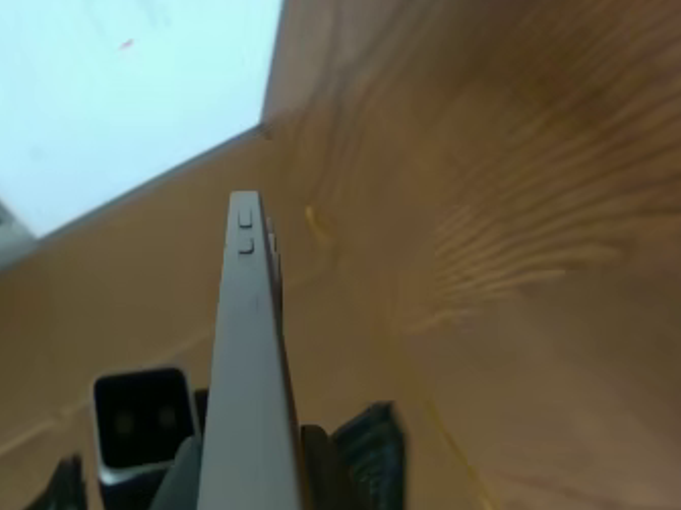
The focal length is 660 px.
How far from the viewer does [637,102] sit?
1.148 ft

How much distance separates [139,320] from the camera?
863 millimetres

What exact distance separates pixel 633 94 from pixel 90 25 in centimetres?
40.5

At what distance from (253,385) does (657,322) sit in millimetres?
386

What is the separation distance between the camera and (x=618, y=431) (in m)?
0.522

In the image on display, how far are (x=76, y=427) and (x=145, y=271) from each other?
0.224m

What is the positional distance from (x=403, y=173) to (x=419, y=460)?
1.424ft

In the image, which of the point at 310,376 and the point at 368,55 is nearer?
the point at 368,55

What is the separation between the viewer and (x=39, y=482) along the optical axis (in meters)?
0.784

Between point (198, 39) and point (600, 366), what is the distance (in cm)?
45.5

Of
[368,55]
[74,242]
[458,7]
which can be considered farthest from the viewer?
[74,242]

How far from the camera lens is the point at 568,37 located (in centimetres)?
36.5

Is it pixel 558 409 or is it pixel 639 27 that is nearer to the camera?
pixel 639 27

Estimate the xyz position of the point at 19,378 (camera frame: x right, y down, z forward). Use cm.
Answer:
(-42.1, 16.4, 81.4)

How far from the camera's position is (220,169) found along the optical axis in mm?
933

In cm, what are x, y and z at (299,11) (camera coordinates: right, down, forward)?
(-4.0, -23.1, 62.3)

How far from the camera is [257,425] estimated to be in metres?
0.083

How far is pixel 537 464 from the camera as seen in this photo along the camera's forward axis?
2.237 feet

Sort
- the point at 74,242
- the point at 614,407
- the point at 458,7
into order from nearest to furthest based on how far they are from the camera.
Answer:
the point at 458,7
the point at 614,407
the point at 74,242

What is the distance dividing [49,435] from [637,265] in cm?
70.3

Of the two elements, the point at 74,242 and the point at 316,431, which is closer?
the point at 316,431

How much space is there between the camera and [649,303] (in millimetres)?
420

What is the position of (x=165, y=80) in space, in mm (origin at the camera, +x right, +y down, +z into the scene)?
(-186, -186, 678)
